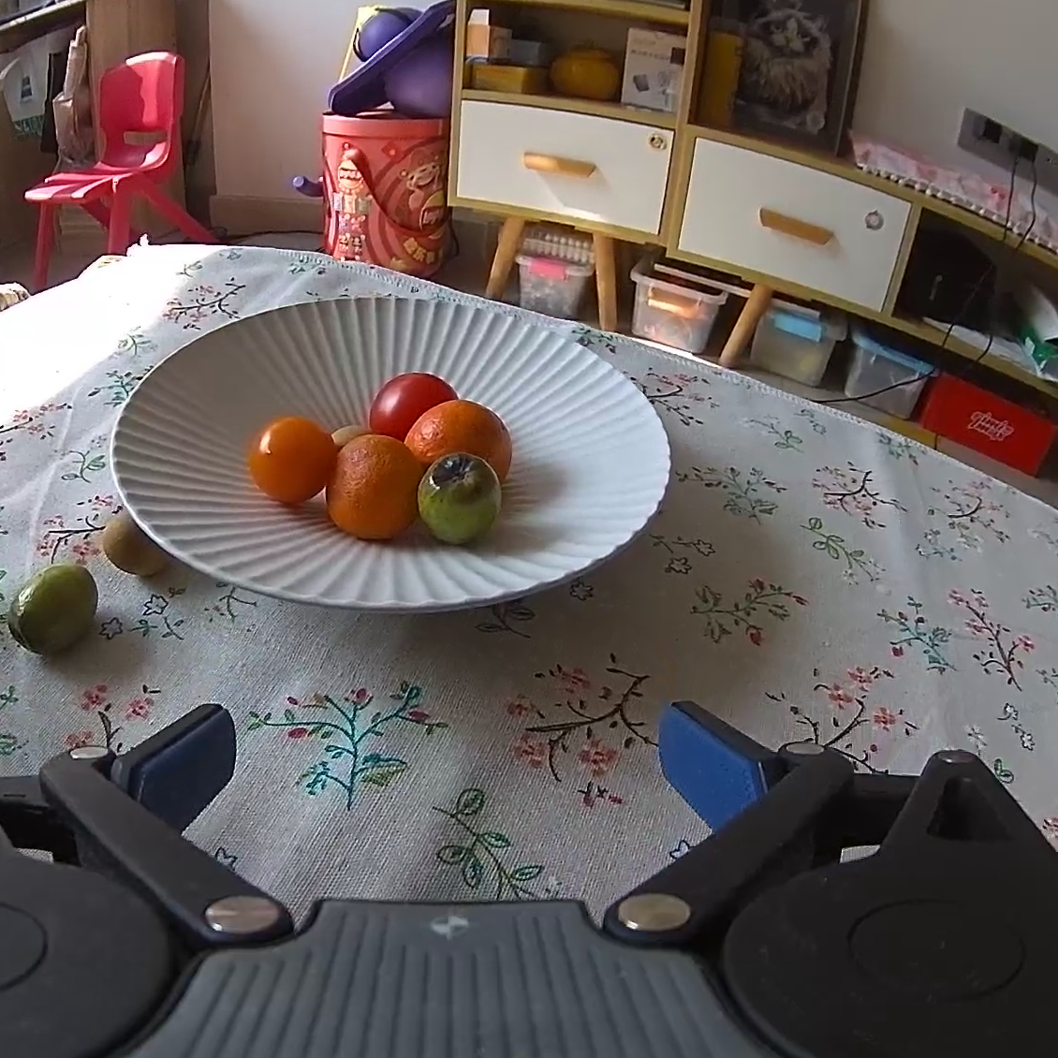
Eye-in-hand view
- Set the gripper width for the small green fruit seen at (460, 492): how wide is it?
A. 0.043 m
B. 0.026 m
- B. 0.026 m
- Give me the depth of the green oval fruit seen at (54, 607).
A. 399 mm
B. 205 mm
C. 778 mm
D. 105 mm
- B. 205 mm
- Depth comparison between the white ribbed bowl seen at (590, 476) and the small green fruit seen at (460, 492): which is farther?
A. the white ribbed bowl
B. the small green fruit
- A. the white ribbed bowl
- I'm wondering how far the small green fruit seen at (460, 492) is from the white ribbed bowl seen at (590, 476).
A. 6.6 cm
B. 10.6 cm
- A. 6.6 cm
